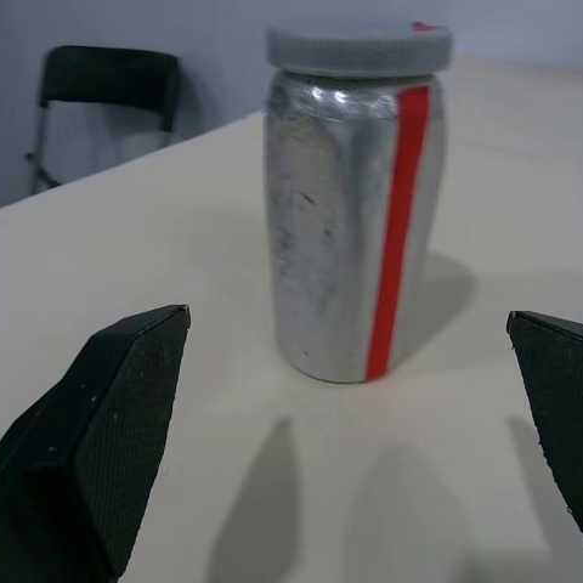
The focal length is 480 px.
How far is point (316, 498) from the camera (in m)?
0.140
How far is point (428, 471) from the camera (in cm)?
14.7
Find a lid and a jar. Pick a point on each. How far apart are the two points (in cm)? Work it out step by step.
Lid: at (358, 47), depth: about 12.1 cm
Jar: at (351, 230), depth: about 14.3 cm
Offset across the image: about 4.4 cm
Depth offset = 14.3 - 12.1 = 2.2 cm
Straight-line distance = sqrt(offset across the image^2 + depth offset^2) = sqrt(4.4^2 + 2.2^2) = 4.9 cm
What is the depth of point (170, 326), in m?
0.092
